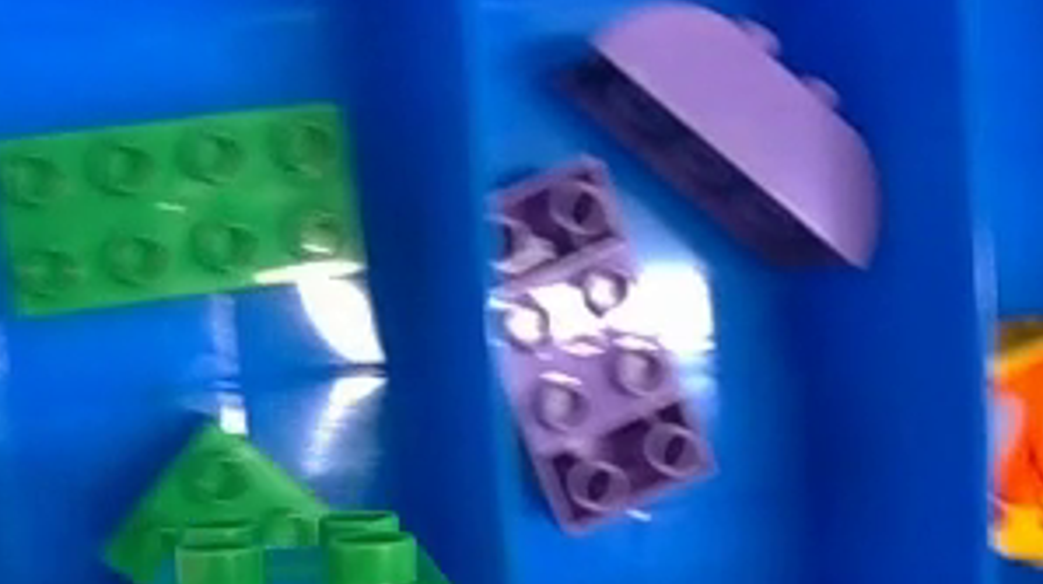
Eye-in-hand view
Prompt: After a quarter turn counterclockwise, is the purple lego seen at column 750, row 138 below or above the green brick seen at column 229, row 201?
A. above B. below
Response: A

Prompt: If a person looks straight into the lens, is the green brick seen at column 229, row 201 on their left side relative to the purple lego seen at column 750, row 138?
A. no B. yes
Response: A

